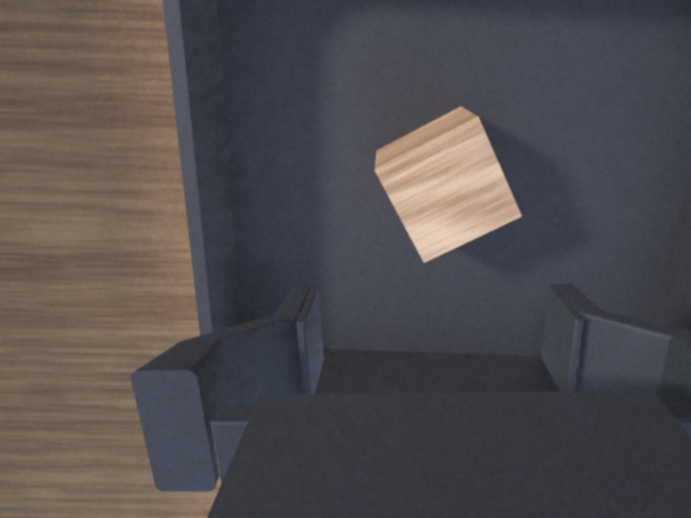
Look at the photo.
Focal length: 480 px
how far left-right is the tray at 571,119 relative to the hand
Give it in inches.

2.6 right

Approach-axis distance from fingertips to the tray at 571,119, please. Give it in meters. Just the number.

0.095

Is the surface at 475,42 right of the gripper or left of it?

right

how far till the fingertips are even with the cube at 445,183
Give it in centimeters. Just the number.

5.3

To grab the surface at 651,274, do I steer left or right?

right

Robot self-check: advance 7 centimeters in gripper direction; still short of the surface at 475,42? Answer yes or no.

Yes

